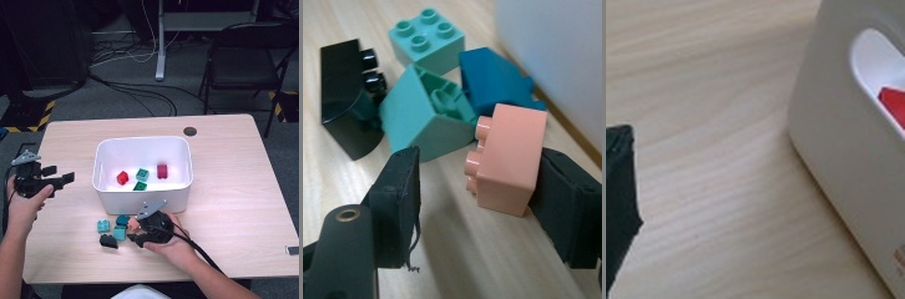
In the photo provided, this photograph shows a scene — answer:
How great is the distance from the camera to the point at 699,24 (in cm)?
33.4

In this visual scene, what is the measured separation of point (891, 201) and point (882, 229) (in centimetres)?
2.0

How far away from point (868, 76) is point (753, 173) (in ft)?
0.328

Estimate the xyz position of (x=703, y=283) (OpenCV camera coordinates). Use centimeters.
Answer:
(-2.3, 6.1, 23.4)

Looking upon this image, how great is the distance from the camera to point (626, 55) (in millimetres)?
306

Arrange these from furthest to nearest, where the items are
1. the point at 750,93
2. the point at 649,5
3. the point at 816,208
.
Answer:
the point at 649,5
the point at 750,93
the point at 816,208

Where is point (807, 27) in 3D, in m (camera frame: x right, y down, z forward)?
(0.036, -0.085, 0.353)

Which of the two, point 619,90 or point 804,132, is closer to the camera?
point 804,132

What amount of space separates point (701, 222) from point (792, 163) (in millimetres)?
64

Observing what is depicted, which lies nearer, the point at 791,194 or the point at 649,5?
the point at 791,194

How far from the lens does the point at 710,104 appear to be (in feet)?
0.971

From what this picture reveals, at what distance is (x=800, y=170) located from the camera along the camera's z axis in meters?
0.281

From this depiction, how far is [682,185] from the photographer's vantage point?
0.859 feet

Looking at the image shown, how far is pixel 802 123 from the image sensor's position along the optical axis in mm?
257

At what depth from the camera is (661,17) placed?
1.085 feet

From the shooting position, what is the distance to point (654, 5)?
0.335 metres

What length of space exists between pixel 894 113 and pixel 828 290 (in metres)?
0.097

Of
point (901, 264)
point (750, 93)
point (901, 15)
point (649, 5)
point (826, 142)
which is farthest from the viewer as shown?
point (649, 5)

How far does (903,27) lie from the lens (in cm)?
17.2

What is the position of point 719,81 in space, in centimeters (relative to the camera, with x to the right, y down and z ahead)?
(-2.1, -4.1, 30.8)

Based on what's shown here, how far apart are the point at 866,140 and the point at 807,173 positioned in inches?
2.87

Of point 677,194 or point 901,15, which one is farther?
point 677,194

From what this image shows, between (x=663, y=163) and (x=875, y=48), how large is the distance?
0.139 meters
